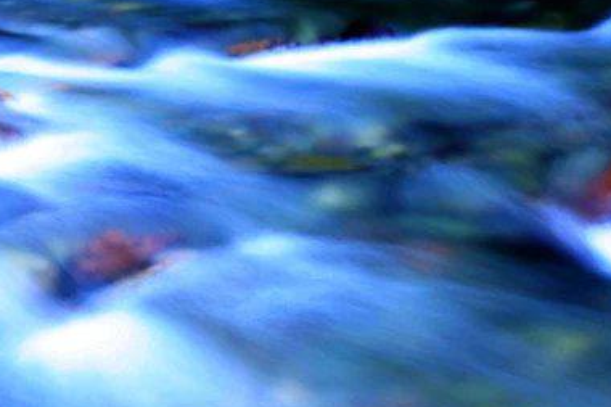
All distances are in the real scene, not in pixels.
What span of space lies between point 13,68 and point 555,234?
11.4 ft

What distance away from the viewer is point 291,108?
666 cm

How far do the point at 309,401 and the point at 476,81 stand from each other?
3.64 meters

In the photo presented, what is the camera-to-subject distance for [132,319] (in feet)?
14.4

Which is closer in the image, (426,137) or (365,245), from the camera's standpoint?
(365,245)

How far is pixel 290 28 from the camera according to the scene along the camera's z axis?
8.26m

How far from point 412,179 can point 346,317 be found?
53.1 inches

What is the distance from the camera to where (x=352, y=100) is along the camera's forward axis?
681 cm

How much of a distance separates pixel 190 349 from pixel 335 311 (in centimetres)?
59

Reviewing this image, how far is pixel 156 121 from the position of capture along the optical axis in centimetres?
646

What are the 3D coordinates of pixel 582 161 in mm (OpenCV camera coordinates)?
(1225, -190, 5870)

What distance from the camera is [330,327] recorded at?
444cm

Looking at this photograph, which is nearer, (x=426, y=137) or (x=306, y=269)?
(x=306, y=269)

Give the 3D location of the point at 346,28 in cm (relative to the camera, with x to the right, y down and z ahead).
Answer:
(26, -113, 827)

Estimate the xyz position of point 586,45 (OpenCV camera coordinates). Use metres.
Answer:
(1.69, -0.96, 7.96)

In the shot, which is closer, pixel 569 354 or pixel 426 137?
pixel 569 354

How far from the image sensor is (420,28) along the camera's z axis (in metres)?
8.38

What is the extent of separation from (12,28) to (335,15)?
2156 millimetres

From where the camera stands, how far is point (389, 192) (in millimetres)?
5559

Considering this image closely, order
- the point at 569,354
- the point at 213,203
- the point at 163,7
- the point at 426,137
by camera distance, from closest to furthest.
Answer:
the point at 569,354, the point at 213,203, the point at 426,137, the point at 163,7

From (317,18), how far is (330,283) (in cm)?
399

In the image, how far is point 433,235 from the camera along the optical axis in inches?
204

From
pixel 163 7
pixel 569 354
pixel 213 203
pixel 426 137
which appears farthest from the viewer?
pixel 163 7
